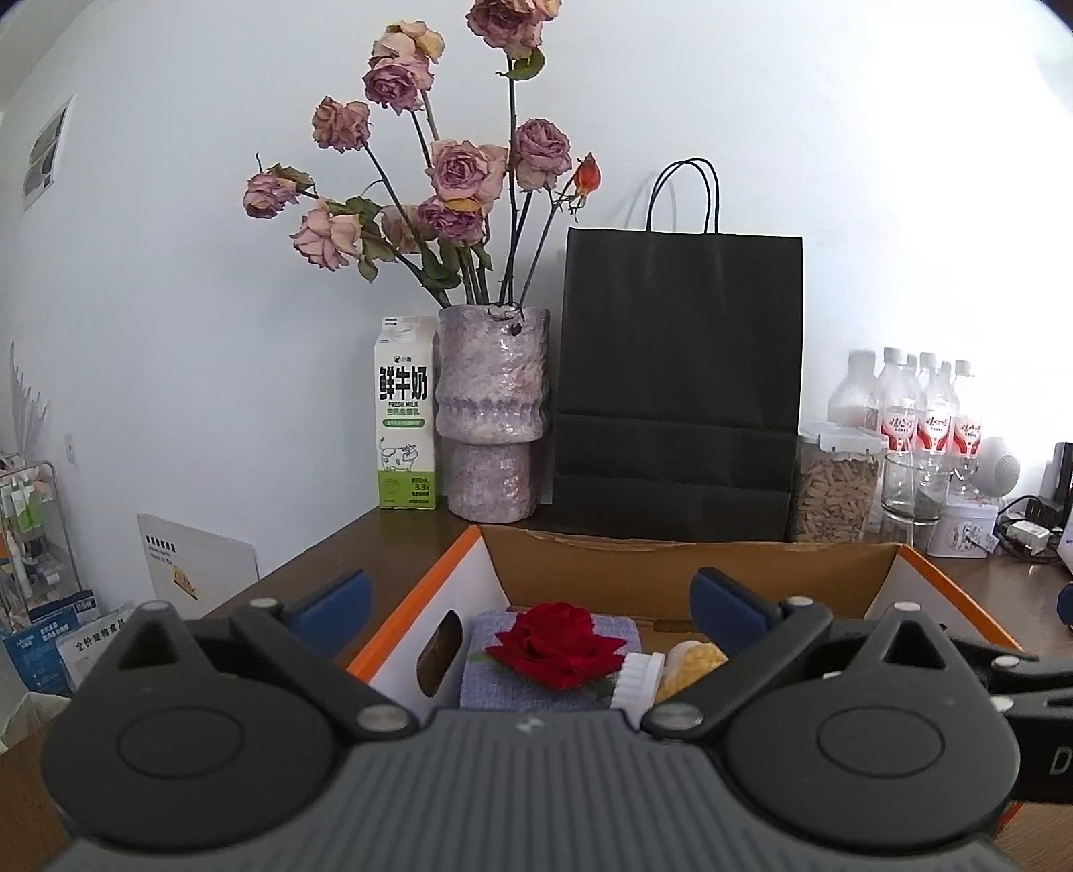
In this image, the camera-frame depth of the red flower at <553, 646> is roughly 21.2 cm.
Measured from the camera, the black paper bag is 49.3 cm away.
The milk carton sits 57.4 cm from the camera.
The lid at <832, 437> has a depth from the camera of 45.4 cm.
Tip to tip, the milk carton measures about 23.6 cm.
